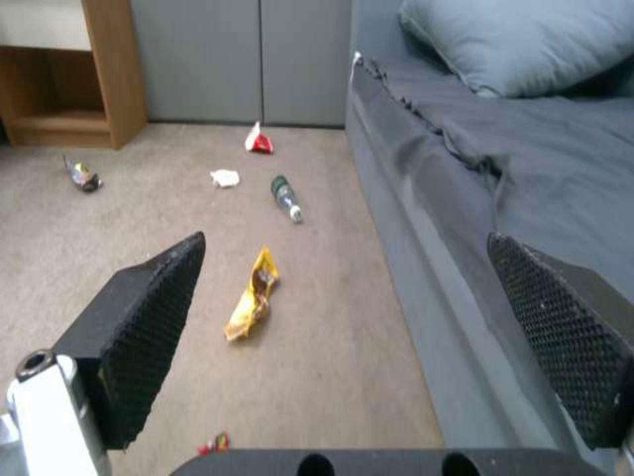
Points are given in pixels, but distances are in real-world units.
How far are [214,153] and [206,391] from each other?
0.901 meters

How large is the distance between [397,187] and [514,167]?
0.251 metres

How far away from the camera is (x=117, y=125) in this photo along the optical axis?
4.089 ft

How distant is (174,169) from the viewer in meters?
1.156

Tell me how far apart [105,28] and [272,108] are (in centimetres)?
67.5

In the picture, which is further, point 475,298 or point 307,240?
point 307,240

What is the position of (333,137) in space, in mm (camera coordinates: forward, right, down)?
(1472, 73, -348)

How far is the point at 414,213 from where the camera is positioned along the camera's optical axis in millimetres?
563

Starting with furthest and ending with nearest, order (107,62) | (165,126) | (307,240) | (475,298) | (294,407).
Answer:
(165,126) > (107,62) > (307,240) > (294,407) > (475,298)

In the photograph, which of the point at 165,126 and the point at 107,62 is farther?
the point at 165,126

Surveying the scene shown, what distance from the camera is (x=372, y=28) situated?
1241 mm

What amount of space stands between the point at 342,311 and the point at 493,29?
0.643m

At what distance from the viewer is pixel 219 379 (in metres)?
0.538

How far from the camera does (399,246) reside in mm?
699

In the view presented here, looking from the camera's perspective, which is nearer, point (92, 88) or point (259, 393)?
point (259, 393)

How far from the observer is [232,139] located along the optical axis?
140.4cm

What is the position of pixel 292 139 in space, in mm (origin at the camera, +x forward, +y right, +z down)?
(1433, -111, -334)

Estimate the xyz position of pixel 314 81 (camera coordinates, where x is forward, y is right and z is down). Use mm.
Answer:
(1484, -11, -546)

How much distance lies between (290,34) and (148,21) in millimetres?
598

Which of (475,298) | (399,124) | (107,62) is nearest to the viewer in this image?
(475,298)

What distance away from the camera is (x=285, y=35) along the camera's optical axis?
1.402 m

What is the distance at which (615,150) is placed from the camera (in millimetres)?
506

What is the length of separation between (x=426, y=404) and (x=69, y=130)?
1433mm
